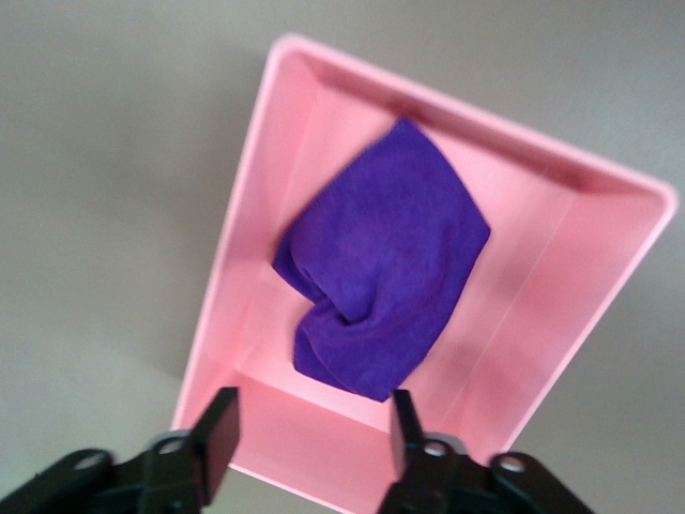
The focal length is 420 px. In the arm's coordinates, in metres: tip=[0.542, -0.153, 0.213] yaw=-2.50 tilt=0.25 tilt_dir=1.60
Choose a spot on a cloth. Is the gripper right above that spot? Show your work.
Cloth: pixel (381, 251)
Where the gripper would land: (362, 258)
Error right in the picture ≈ 0.015 m
Error up in the picture ≈ 0.006 m
Picture right, in the arm's axes = (cos(yaw), sin(yaw)) = (cos(-2.50), sin(-2.50)) = (-0.801, -0.598)
Picture up, in the arm's axes = (-sin(yaw), cos(yaw)) = (0.598, -0.801)
Move = error right × picture right + error up × picture up = 0.015 × (-0.801, -0.598) + 0.006 × (0.598, -0.801) = (-0.008, -0.014) m
Target = tip + move = (0.542, -0.153) + (-0.008, -0.014) = (0.534, -0.167) m
Distance to move = √((-0.008)² + (-0.014)²) = 0.016 m
Lined up (within 0.02 m)? 0.016 < 0.02, so yes
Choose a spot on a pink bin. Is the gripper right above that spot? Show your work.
Pink bin: pixel (574, 218)
Where the gripper would land: (362, 258)
Error right in the picture ≈ 0.164 m
Error up in the picture ≈ 0.035 m
Picture right, in the arm's axes = (cos(yaw), sin(yaw)) = (cos(-2.50), sin(-2.50)) = (-0.801, -0.598)
Picture up, in the arm's axes = (-sin(yaw), cos(yaw)) = (0.598, -0.801)
Move = error right × picture right + error up × picture up = 0.164 × (-0.801, -0.598) + 0.035 × (0.598, -0.801) = (-0.110, -0.126) m
Target = tip + move = (0.542, -0.153) + (-0.110, -0.126) = (0.432, -0.279) m
Distance to move = √((-0.110)² + (-0.126)²) = 0.167 m
Lined up (within 0.02 m)? 0.167 ≥ 0.02, so no
